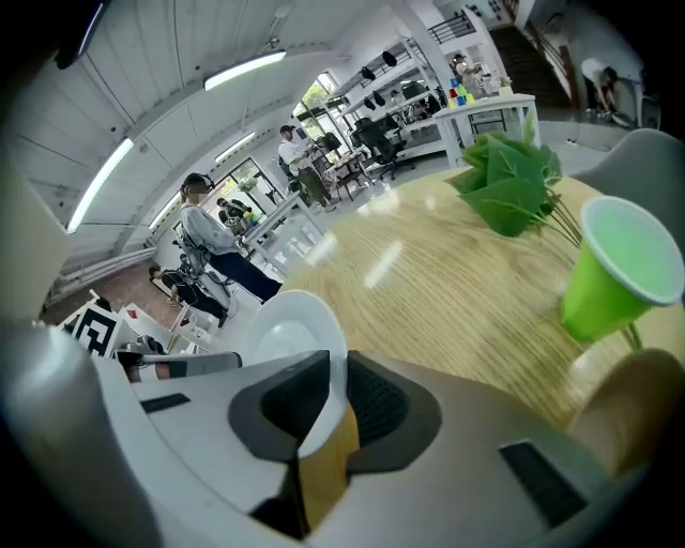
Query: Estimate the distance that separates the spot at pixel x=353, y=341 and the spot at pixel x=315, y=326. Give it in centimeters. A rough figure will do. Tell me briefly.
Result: About 7cm.
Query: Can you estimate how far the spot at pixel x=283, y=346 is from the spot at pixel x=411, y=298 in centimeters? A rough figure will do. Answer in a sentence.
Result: I get 14cm.
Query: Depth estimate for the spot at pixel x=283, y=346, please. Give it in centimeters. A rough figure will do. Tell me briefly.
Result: Somewhere near 13cm.
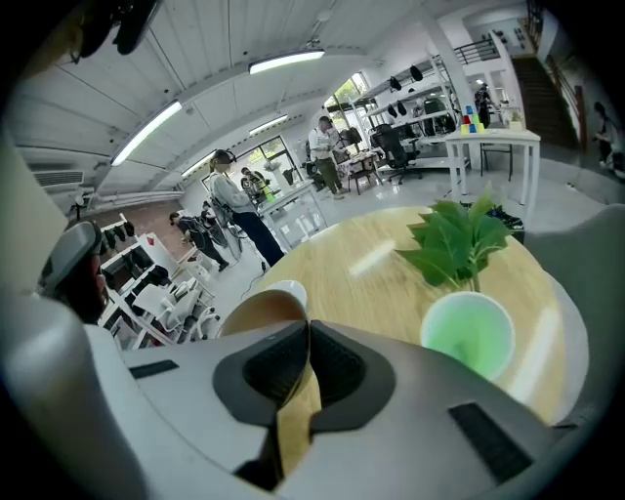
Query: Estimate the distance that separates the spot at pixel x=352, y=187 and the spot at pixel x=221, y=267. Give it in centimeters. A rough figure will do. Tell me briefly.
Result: About 361cm.
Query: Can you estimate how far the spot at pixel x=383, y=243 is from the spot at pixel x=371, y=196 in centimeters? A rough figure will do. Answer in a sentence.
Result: I get 251cm.
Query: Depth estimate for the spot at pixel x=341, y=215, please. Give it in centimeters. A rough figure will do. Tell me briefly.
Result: Somewhere near 240cm.
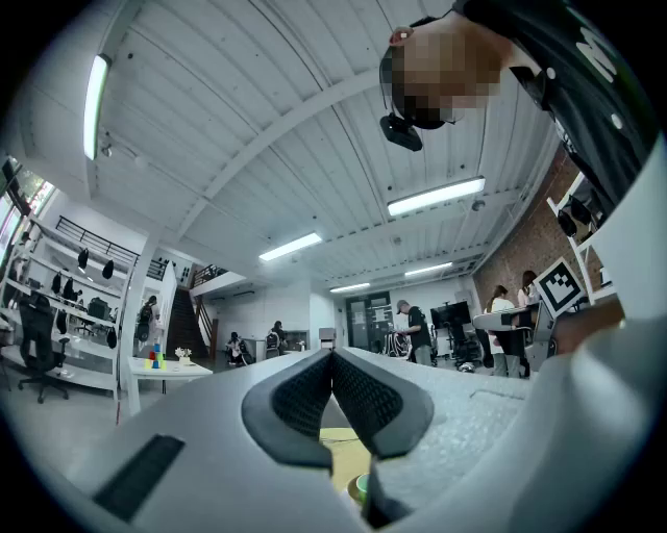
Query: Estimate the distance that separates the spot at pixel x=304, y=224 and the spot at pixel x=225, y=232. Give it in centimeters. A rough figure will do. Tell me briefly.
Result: About 153cm.
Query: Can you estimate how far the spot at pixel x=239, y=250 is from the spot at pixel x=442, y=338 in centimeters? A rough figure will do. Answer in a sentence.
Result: I get 675cm.
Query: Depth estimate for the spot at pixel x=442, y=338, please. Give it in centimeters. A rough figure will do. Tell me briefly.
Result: Somewhere near 460cm.
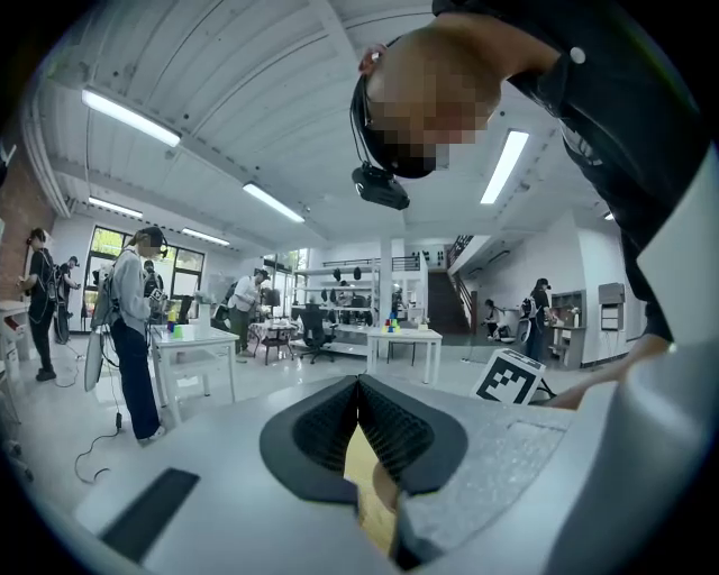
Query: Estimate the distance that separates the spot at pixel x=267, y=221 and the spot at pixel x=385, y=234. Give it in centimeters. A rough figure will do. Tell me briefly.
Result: About 274cm.
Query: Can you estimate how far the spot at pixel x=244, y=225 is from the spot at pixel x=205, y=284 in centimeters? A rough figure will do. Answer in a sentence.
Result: I get 243cm.
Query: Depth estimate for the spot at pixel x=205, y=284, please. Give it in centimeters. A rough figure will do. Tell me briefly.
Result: Somewhere near 416cm.
